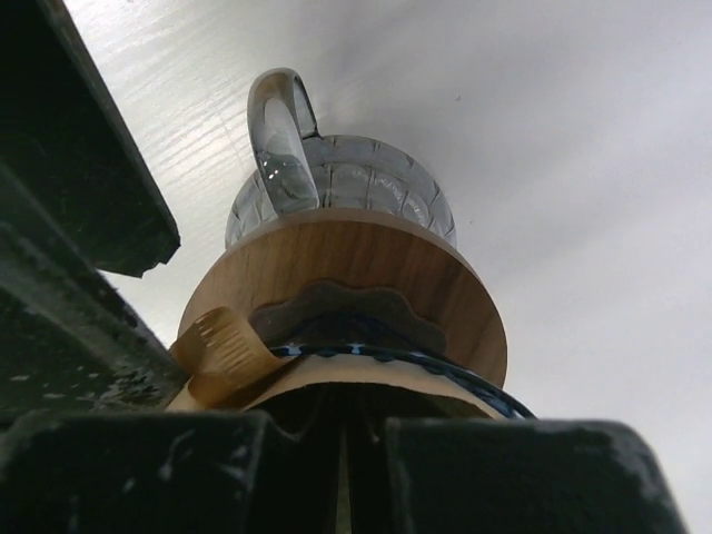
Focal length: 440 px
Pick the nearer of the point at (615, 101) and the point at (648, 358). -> The point at (615, 101).
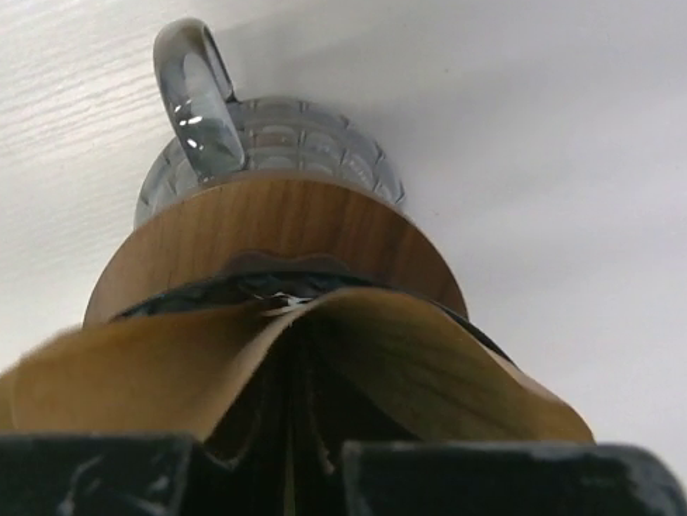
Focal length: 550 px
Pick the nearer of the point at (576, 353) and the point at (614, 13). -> The point at (614, 13).
